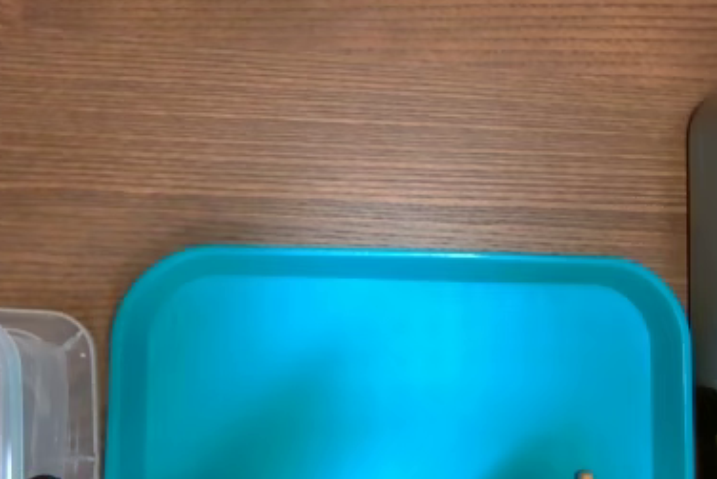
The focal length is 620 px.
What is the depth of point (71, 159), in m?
0.31
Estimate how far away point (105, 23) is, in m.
0.32
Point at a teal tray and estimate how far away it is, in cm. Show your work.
Pixel: (370, 397)
Edge pixels: (109, 440), (691, 440)
Apparent span = 691 - 109 = 582 px
True span ≈ 29.8 cm
Depth = focal length × true span / apparent span = 620 × 29.8 / 582 = 31.7 cm
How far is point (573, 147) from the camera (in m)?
0.35
